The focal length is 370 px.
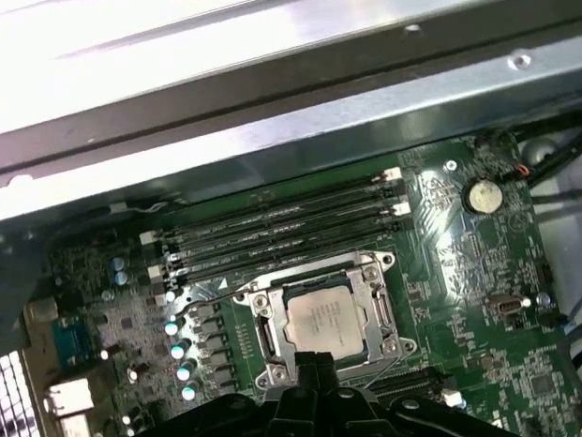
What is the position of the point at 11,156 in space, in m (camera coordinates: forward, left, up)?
(0.083, 0.062, 0.014)

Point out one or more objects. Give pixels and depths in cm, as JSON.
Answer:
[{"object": "cpu", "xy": [324, 317], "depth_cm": 22.3}, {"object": "round coin battery", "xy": [482, 192], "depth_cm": 22.3}, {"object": "green motherboard", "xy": [482, 304], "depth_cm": 22.9}]

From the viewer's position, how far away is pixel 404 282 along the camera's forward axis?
0.230m

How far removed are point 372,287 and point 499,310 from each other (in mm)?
75

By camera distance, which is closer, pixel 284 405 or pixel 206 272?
pixel 284 405

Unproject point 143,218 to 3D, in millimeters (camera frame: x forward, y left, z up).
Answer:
(232, 92, 0)

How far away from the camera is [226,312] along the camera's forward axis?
232 millimetres

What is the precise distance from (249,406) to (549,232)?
231mm

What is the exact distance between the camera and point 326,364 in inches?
5.45

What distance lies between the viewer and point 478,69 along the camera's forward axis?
0.081m

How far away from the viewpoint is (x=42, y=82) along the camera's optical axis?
259mm

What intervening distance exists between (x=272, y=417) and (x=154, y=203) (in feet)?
0.473

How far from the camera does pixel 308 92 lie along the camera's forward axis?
0.268 feet

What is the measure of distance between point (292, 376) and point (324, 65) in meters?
0.191

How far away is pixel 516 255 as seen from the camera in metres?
0.228

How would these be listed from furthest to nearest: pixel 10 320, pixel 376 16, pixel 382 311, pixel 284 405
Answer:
1. pixel 376 16
2. pixel 382 311
3. pixel 10 320
4. pixel 284 405

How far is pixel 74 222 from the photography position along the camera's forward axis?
7.06 inches
